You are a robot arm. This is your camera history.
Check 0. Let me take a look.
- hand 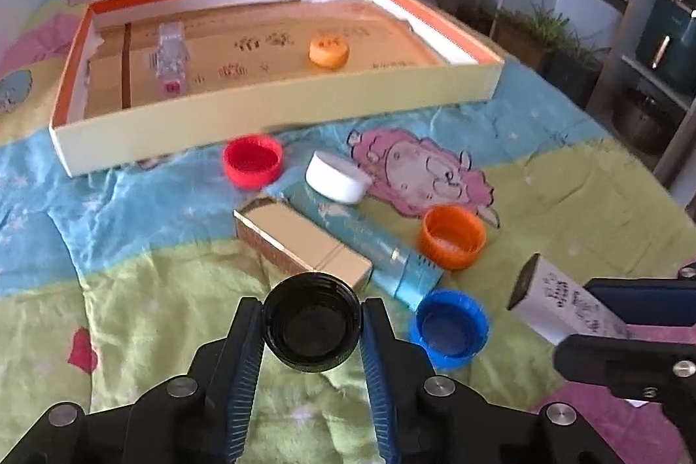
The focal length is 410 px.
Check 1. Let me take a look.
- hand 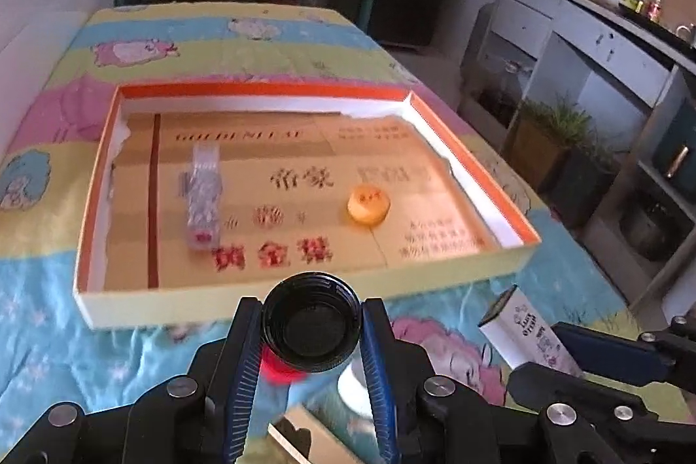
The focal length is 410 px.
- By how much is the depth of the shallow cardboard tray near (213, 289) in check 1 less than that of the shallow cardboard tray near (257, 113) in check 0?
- 32 mm.
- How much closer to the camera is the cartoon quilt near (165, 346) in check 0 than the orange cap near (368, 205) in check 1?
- 145 mm.
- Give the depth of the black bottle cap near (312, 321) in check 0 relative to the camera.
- 122 mm.
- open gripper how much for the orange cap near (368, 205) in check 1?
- 30 mm.
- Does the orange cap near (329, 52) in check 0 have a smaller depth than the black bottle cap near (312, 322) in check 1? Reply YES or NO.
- NO.
